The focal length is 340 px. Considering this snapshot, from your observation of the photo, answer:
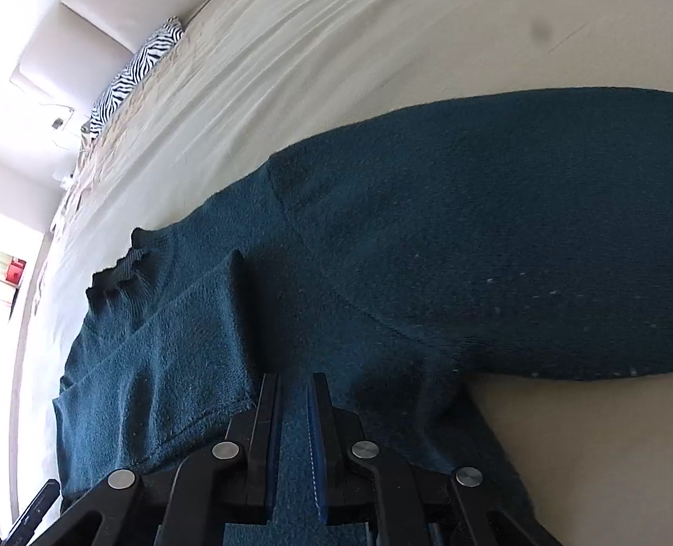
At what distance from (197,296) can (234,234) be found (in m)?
0.049

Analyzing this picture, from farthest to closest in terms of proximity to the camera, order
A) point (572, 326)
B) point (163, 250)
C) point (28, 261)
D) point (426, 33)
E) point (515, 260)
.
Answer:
1. point (28, 261)
2. point (163, 250)
3. point (426, 33)
4. point (515, 260)
5. point (572, 326)

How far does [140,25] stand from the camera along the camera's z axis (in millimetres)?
1002

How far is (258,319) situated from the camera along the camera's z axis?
17.5 centimetres

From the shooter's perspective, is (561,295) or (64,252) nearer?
(561,295)

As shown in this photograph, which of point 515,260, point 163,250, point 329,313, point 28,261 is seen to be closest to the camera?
point 515,260

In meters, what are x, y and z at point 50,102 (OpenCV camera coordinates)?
(-1.456, -0.965, 1.141)

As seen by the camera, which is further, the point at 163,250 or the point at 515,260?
the point at 163,250

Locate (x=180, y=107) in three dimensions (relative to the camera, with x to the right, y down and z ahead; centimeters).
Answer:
(-23.2, -26.5, 44.4)

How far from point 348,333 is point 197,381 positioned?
0.321 feet

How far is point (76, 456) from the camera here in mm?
240

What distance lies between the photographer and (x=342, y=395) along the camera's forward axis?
0.430 ft

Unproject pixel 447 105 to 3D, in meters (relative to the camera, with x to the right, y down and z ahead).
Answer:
(0.063, -0.092, 0.164)

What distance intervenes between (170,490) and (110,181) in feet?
2.270

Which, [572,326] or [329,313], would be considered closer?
[572,326]

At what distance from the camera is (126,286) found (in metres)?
0.283

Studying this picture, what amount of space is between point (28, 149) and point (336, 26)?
7.323 ft

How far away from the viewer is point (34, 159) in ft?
4.630

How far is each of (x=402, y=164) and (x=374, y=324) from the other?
0.268ft

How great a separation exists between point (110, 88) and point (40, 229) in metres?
1.098

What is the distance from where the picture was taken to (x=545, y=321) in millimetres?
100

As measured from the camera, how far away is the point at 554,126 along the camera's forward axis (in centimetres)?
12.4

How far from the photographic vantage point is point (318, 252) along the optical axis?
170mm
